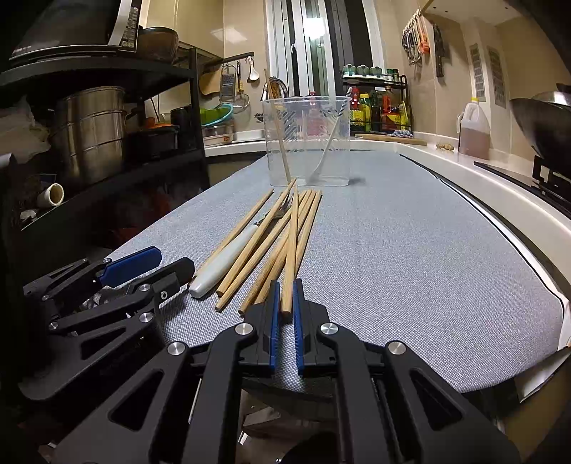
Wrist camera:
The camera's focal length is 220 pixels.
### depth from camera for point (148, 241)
Measured from the camera, point (148, 241) is 8.7 in away.

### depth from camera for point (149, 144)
Measured from the camera, point (149, 144) is 25.6 in away.

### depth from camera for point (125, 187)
Measured from the camera, point (125, 187) is 20.0 in away.

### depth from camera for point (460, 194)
Measured from the camera, point (460, 194) is 11.5 in away.

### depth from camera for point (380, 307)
Measured from the camera, point (380, 307) is 4.7 in away.

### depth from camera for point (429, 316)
Measured from the camera, point (429, 316) is 4.1 in away.

